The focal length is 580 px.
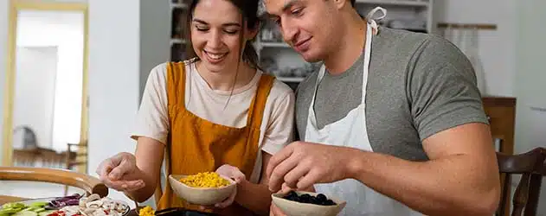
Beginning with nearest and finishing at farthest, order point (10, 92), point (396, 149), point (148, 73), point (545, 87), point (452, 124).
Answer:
1. point (452, 124)
2. point (396, 149)
3. point (148, 73)
4. point (545, 87)
5. point (10, 92)

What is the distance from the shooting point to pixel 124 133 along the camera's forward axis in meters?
2.42

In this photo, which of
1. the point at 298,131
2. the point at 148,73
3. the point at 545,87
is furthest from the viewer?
the point at 545,87

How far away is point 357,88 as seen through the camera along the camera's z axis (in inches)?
49.3

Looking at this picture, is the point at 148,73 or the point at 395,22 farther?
the point at 395,22

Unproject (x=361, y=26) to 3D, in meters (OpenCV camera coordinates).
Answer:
(0.20, -0.18, 1.30)

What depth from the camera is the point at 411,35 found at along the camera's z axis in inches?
47.6

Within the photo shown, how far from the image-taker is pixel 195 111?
140 cm

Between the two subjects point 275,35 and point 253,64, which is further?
point 275,35

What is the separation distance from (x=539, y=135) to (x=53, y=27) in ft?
14.6

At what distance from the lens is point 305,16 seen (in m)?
1.19

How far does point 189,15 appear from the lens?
137 centimetres

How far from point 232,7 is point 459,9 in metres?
3.12

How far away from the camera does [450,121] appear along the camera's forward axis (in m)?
1.02

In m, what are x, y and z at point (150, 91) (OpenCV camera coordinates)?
(-0.29, -0.04, 1.39)

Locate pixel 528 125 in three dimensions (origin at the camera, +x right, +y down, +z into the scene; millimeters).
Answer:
(1592, 111, 3609)

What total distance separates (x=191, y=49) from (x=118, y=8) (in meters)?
1.07

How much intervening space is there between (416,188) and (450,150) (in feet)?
0.33

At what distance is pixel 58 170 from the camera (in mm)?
1451

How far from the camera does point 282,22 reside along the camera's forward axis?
1214 mm

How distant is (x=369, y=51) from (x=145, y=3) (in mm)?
1382

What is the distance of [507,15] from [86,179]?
138 inches
